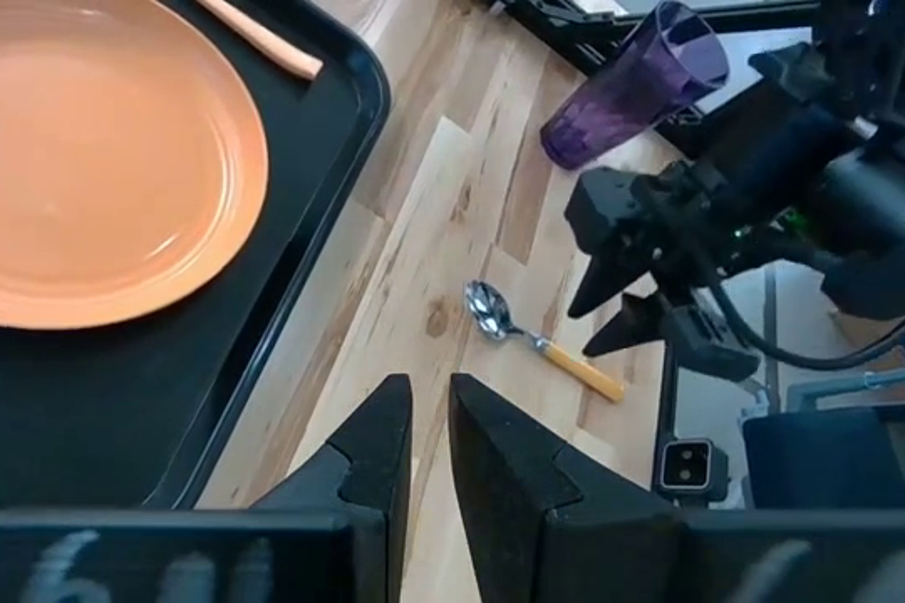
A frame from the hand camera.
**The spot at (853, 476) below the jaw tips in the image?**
Yes.

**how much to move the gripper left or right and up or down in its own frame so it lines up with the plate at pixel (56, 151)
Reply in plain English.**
In the tool frame, pointing the fingers straight at the plate at pixel (56, 151) calls for a shift of 8.7 inches left and 1.2 inches up.

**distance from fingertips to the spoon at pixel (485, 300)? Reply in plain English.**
Approximately 14.2 inches.

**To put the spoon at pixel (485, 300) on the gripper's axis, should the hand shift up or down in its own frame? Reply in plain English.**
For pointing at the spoon at pixel (485, 300), the required vertical shift in the gripper's own frame is down.

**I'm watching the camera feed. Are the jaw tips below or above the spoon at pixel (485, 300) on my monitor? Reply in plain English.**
The jaw tips appear below the spoon at pixel (485, 300) in the image.

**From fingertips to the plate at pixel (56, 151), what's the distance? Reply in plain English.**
About 13.4 inches straight-line.

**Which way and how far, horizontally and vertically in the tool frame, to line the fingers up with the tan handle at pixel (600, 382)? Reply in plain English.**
The gripper should go 7.3 inches right and 7.0 inches down.

